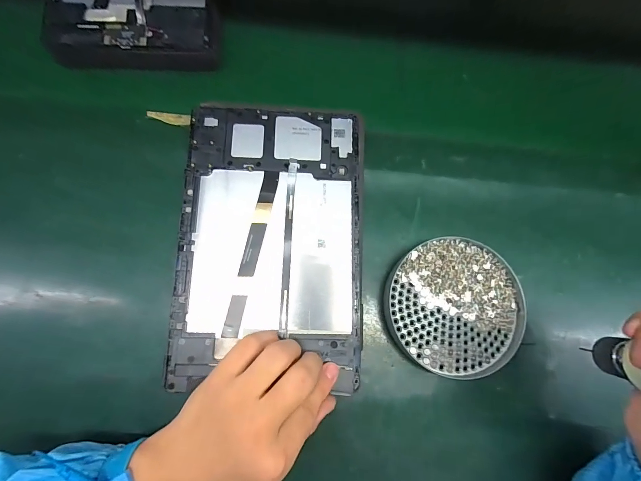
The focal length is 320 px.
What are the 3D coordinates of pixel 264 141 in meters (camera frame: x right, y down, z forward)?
(-0.050, -0.088, 0.286)

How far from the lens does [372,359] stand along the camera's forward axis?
0.274 meters

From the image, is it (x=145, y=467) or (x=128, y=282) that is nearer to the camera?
(x=145, y=467)

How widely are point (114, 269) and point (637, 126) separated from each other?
2.042ft

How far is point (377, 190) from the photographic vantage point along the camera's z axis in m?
0.298

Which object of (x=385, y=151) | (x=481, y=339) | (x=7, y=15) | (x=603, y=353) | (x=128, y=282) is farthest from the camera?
(x=7, y=15)

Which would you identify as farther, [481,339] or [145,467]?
[481,339]

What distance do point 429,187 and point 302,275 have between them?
0.146 m

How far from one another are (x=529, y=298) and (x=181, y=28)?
0.401 meters

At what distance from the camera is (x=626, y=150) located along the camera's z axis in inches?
13.44

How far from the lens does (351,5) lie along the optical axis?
544mm

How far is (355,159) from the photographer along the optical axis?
0.953 feet

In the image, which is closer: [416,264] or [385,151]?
[416,264]

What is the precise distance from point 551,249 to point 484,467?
204 mm

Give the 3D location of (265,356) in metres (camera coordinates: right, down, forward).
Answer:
(-0.036, 0.076, 0.211)

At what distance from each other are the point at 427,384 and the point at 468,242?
0.412 ft

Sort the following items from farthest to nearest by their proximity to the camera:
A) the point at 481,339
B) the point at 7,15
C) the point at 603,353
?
the point at 7,15 → the point at 481,339 → the point at 603,353

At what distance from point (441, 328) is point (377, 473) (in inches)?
5.09

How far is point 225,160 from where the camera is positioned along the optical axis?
0.920 feet

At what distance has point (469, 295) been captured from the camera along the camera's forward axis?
0.899ft

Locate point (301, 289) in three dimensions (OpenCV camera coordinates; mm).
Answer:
(-16, 41, 267)

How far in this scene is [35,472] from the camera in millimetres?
187

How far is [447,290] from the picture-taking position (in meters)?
0.274
